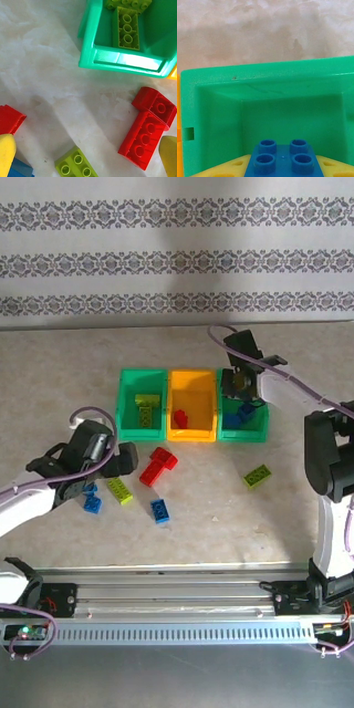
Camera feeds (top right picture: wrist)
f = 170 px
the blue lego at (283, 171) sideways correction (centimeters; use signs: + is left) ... -0.1
